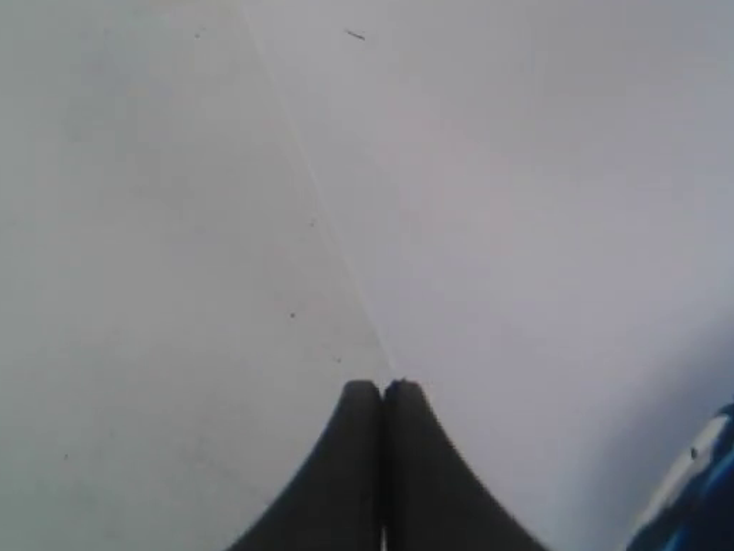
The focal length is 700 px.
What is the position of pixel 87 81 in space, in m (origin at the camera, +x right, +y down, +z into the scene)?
(-0.076, -0.053, 0.190)

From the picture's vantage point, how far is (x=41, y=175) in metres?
0.180

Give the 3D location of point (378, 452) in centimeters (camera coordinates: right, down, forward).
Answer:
(0.2, 2.3, 9.3)

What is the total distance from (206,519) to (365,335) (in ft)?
0.200

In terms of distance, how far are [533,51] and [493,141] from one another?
4.2cm

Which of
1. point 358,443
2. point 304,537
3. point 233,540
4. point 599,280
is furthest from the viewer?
point 599,280

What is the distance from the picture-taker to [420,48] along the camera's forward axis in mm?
228

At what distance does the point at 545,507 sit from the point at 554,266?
72mm

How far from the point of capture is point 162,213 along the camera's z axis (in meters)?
0.187

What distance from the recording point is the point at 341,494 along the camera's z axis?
0.269 ft

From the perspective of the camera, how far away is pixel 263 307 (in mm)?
188

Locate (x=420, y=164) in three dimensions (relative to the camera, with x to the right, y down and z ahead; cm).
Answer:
(1.7, -3.5, 21.6)

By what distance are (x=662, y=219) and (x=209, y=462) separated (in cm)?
16.8

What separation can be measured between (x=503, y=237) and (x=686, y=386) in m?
0.073

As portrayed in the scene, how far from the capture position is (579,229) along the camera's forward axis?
227 mm

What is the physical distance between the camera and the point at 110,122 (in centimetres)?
18.9

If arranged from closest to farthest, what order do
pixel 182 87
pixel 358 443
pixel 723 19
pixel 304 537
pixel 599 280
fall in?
pixel 304 537 < pixel 358 443 < pixel 182 87 < pixel 599 280 < pixel 723 19

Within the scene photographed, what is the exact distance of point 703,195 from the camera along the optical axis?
0.249 meters

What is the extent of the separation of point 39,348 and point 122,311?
2.0 centimetres

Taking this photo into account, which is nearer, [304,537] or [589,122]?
[304,537]

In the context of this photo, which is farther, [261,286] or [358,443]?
[261,286]

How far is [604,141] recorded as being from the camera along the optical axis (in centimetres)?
24.3

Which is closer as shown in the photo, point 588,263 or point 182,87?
point 182,87
